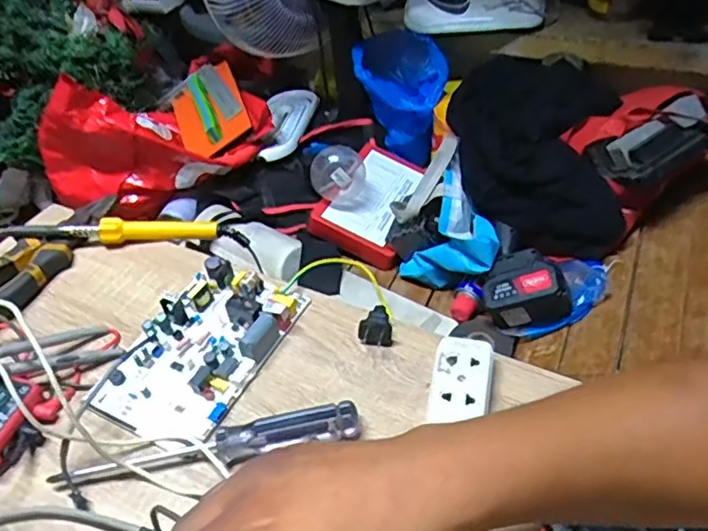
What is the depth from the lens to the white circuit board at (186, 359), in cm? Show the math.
Opposite edges: (257, 274), (135, 433)
Real size across the view ≈ 17.0 cm
Size in pixels = sqrt((257 - 135)^2 + (433 - 274)^2) = 200 px
Focal length ≈ 600 px
Depth = focal length * real size / size in pixels = 600 * 17.0 / 200 = 51.0 cm
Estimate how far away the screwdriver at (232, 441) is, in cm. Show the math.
Opposite edges: (73, 482), (359, 416)
Real size across the view ≈ 21.5 cm
Size in pixels = sqrt((359 - 73)^2 + (482 - 416)^2) = 294 px
Depth = focal length * real size / size in pixels = 600 * 21.5 / 294 = 43.9 cm
